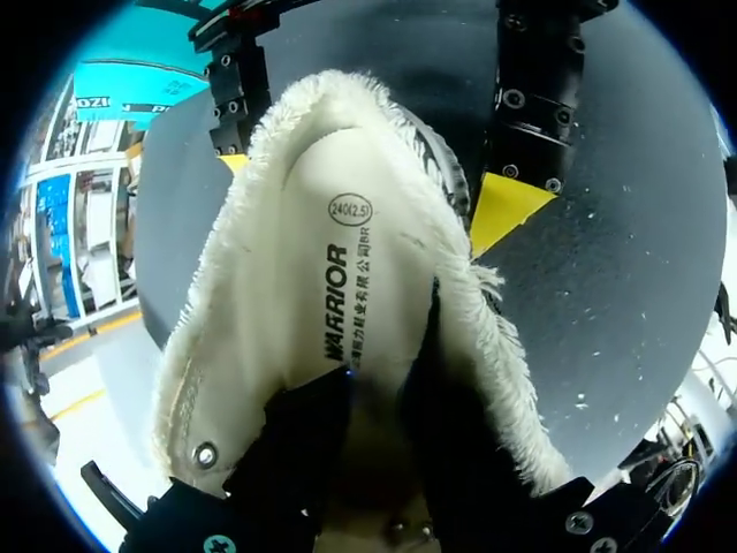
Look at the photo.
**distance the spot at pixel (x=394, y=74) and the spot at pixel (x=318, y=183)
Report lengths in cm. A rough figure will do. Format: JSON**
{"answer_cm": 7}

**Can you tell if the spot at pixel (x=462, y=119) is more than 3cm away from the camera? Format: JSON**
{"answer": true}

**Give me the depth of the spot at pixel (x=316, y=286). Report lengths in cm. A rough figure will do. Format: JSON**
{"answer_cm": 9}

**Find the real distance, not the image one, between the spot at pixel (x=334, y=271) and the spot at pixel (x=316, y=286). Report lengths in cm. A rough figure will do. Format: JSON**
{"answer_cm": 1}

**At what distance from the camera does the spot at pixel (x=296, y=228) appear (cm)? A rough figure will do. Format: JSON**
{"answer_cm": 9}

